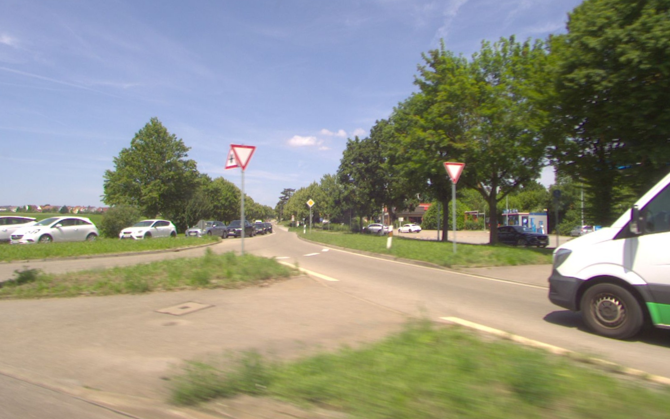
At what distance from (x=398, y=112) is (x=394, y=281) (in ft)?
63.0

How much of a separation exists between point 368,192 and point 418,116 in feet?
62.2

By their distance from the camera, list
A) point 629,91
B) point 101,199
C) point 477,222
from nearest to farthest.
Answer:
point 629,91 → point 101,199 → point 477,222

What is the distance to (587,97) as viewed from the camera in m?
17.0

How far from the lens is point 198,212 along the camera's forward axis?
56.8 meters

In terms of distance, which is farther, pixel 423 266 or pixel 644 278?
pixel 423 266

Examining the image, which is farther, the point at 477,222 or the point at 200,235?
the point at 477,222

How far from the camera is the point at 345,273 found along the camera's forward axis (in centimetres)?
1160

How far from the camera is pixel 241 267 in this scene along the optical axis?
9.58 meters

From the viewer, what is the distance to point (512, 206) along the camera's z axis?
7979cm

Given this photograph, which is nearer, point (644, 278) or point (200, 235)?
point (644, 278)

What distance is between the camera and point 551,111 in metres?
19.5

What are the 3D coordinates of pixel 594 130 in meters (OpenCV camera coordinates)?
(10.13, -2.98, 17.56)

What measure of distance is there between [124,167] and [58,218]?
20.9 m

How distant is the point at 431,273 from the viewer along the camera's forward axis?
12872mm

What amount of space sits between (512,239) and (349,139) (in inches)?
1032

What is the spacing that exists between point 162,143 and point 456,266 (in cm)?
3608

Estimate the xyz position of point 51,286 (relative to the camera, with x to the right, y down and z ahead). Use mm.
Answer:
(-5133, 1345, 7792)

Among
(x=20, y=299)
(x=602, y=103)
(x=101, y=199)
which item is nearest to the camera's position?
(x=20, y=299)

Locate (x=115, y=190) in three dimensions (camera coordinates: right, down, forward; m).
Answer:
(-20.26, -1.71, 39.79)

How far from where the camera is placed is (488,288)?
33.9 ft

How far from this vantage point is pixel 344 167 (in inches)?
2039

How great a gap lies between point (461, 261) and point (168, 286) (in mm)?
9910
